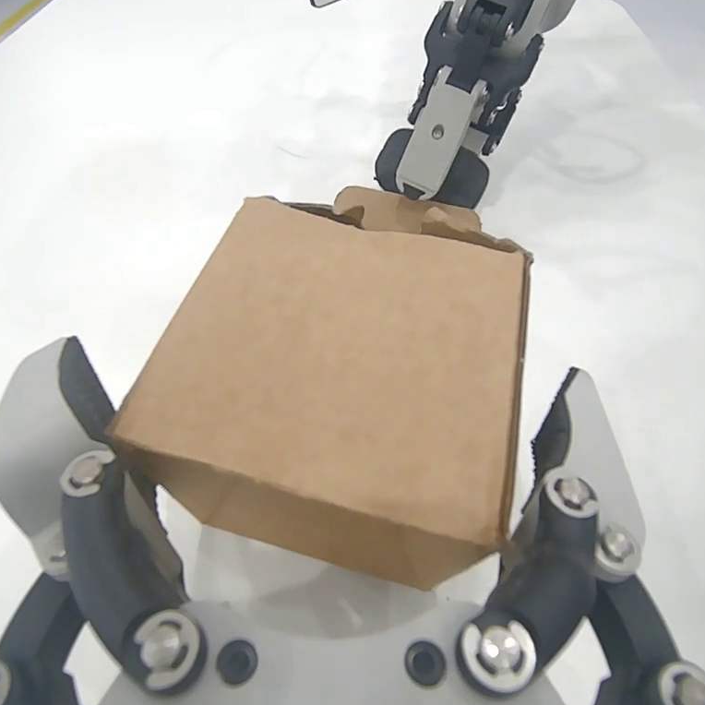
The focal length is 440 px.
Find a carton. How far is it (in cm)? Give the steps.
Pixel: (347, 376)
Opposite edges: (170, 320), (517, 422)
Size in pixels = √((517 − 170)² + (422 − 320)²) = 362 px
True size ≈ 8.3 cm
Depth = focal length × true size / size in pixels = 440 × 8.3 / 362 = 10.1 cm
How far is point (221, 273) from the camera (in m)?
0.117
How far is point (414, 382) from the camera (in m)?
0.097
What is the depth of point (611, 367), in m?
0.195
